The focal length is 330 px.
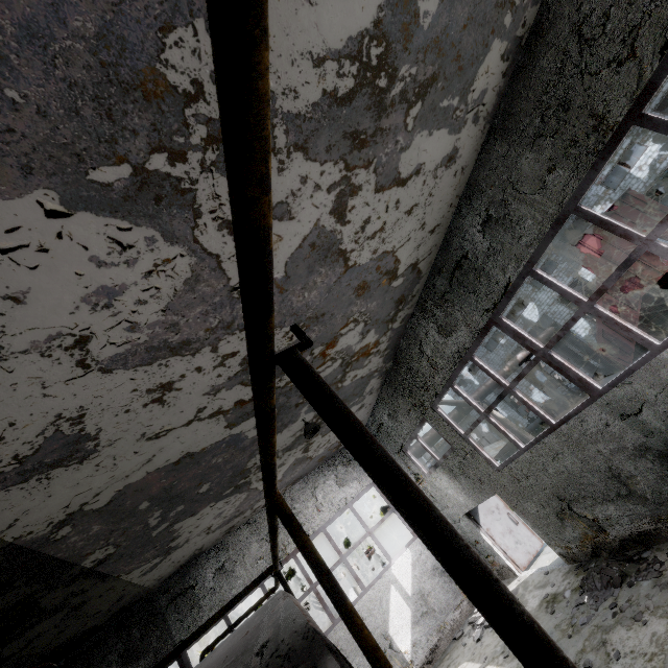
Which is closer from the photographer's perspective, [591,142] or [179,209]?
[179,209]

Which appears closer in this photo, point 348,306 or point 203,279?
point 203,279

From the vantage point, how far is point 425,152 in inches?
206

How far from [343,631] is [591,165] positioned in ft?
44.5

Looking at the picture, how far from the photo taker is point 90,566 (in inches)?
272

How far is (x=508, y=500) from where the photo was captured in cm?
942

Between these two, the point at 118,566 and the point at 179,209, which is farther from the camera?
the point at 118,566

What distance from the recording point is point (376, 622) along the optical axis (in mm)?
10734

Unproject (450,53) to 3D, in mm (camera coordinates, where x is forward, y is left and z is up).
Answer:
(4277, -1490, 3589)

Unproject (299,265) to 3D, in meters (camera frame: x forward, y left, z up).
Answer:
(5.04, 0.53, 1.03)

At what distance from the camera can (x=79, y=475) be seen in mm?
4941

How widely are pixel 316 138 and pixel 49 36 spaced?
2374 millimetres

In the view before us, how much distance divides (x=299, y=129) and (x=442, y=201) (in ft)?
12.5

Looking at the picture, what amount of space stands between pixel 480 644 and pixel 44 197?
12959 millimetres

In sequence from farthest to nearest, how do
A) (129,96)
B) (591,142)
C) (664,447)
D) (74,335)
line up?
(664,447)
(591,142)
(74,335)
(129,96)

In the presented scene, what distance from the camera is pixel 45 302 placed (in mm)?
3117

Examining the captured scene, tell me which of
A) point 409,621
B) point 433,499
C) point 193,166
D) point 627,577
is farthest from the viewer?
point 433,499

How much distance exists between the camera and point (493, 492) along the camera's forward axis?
980cm

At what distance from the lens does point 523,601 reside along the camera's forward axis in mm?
9023

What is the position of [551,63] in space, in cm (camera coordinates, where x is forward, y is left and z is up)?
(491, -320, 398)

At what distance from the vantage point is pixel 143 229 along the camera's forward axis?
326cm

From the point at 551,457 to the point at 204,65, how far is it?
369 inches

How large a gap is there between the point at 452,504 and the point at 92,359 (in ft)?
39.2
